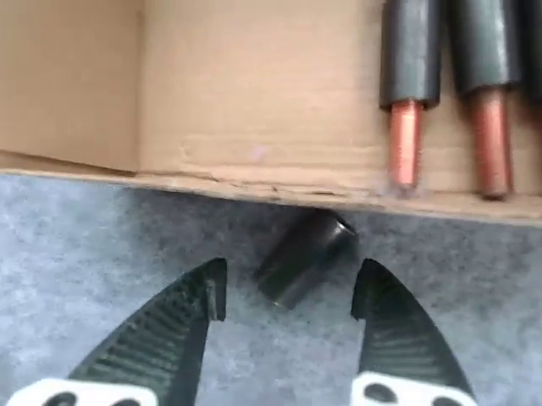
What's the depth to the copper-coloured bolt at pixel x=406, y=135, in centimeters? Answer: about 12.5 cm
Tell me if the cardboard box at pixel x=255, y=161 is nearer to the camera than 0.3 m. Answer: yes
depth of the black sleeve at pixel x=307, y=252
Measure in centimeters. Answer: about 13.7 cm
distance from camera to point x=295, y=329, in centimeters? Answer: about 14.4 cm
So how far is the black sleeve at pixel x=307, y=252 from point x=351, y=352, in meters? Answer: about 0.039 m
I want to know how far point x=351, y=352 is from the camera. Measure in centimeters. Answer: about 13.8 cm
